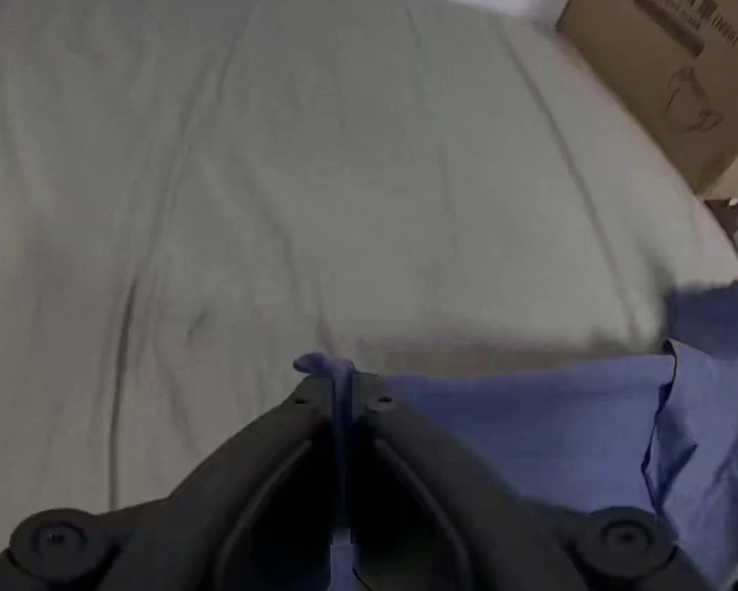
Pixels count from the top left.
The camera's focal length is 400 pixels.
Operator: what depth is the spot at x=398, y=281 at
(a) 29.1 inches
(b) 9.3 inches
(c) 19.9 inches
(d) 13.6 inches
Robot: (d) 13.6 inches
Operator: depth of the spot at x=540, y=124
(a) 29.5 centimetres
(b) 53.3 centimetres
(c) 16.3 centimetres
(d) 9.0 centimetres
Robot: (b) 53.3 centimetres
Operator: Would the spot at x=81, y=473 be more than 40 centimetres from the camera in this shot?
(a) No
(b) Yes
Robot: (a) No
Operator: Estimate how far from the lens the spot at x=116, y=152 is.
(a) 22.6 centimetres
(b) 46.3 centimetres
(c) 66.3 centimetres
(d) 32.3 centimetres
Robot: (d) 32.3 centimetres
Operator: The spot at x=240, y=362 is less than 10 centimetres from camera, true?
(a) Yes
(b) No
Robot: (b) No
